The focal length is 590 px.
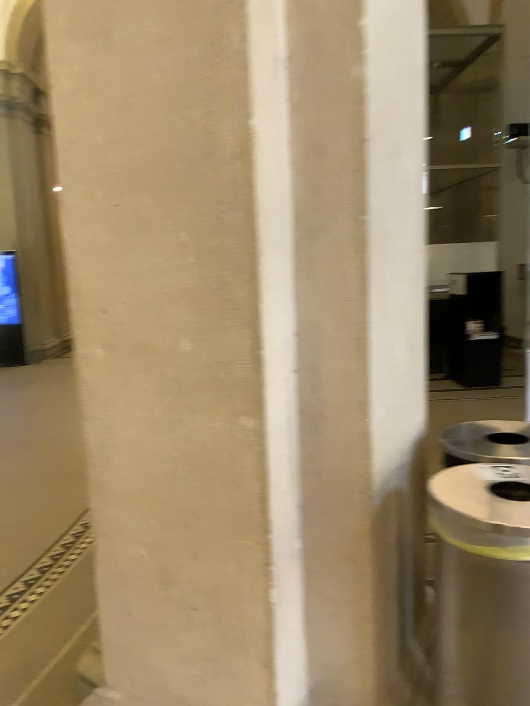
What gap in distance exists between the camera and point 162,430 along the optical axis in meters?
1.39

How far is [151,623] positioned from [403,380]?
0.90 meters

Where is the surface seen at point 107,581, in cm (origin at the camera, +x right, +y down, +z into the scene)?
(-42, 61, 156)

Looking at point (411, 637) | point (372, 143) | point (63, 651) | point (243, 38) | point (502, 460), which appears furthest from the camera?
point (63, 651)

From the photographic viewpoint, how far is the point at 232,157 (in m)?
1.20

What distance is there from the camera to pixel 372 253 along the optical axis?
132 centimetres

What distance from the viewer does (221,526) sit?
1354mm

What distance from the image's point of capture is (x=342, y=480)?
1.40 meters

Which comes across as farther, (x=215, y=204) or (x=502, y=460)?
(x=502, y=460)

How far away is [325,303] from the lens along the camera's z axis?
1.35 m

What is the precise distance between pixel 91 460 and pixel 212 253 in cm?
65

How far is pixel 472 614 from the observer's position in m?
1.38

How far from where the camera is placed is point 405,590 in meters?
1.67

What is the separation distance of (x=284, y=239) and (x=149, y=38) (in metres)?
0.51

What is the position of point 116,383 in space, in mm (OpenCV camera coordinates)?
(-365, 79, 1426)

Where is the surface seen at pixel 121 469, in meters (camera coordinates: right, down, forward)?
(-0.36, 0.29, 1.46)

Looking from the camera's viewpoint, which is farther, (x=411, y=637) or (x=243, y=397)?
(x=411, y=637)

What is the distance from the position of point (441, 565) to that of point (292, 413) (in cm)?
54

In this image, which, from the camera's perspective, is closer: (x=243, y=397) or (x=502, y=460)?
(x=243, y=397)

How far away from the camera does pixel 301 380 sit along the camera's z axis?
141 centimetres

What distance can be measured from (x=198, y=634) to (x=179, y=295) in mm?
827

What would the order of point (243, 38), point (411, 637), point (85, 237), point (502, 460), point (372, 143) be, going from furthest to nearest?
point (411, 637), point (502, 460), point (85, 237), point (372, 143), point (243, 38)

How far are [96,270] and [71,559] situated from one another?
1998 millimetres
